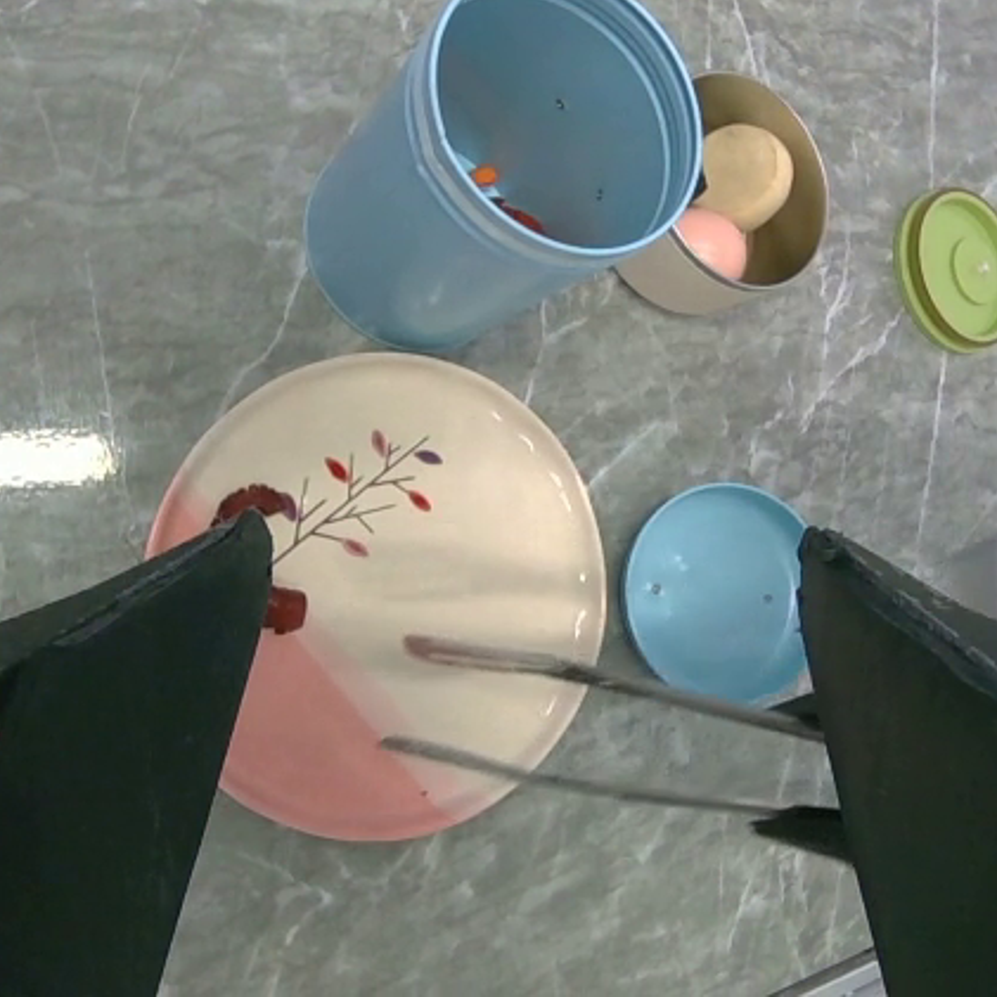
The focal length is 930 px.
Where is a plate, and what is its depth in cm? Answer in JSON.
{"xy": [441, 505], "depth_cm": 42.7}
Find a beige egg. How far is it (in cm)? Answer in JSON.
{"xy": [747, 166], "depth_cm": 49.0}
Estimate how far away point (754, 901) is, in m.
0.495
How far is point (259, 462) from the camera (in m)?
0.388
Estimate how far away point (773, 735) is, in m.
0.516
